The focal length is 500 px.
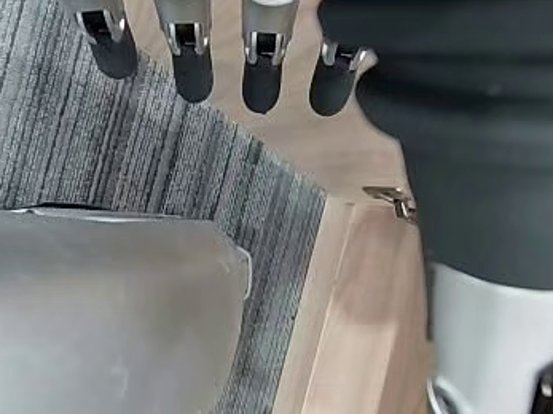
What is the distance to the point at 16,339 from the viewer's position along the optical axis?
0.100 metres

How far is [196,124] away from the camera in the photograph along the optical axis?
1.878 feet

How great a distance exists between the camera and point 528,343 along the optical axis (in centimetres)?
6.4

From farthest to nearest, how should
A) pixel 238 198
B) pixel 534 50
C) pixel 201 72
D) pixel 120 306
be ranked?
pixel 238 198
pixel 201 72
pixel 120 306
pixel 534 50

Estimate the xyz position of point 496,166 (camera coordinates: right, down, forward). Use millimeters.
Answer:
(22, -4, 54)

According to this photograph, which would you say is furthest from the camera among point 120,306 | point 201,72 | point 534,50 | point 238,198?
point 238,198

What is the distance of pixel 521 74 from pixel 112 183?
527 mm

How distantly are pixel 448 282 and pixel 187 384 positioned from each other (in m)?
0.125

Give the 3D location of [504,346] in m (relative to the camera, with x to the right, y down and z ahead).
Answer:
(0.028, 0.017, 0.065)

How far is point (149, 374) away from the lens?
14.5 centimetres

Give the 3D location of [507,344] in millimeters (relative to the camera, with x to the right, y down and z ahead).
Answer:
(28, 17, 65)

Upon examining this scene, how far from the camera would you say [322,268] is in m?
0.613

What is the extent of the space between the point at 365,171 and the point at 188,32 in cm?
35.5

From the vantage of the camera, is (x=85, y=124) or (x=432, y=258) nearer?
(x=432, y=258)

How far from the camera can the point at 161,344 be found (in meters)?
0.152

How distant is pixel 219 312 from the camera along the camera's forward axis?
0.200 m

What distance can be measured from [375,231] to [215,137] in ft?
0.708

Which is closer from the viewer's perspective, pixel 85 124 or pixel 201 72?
pixel 201 72

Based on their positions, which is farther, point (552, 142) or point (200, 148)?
point (200, 148)

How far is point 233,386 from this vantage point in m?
0.609

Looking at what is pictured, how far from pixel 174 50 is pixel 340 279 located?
1.474ft

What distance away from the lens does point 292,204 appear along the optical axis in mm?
633

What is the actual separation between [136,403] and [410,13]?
4.97 inches
